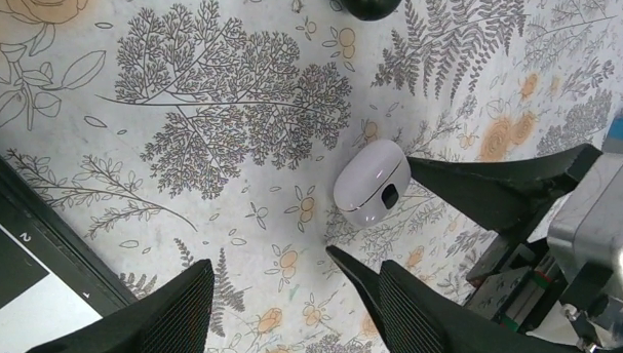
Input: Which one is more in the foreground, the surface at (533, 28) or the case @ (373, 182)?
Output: the case @ (373, 182)
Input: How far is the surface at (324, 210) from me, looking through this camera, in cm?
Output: ~27.6cm
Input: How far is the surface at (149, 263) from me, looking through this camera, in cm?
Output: ~21.3cm
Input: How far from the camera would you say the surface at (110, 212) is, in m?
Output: ~0.193m
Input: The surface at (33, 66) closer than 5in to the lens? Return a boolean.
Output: false
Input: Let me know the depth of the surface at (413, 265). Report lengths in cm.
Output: ~36.1cm
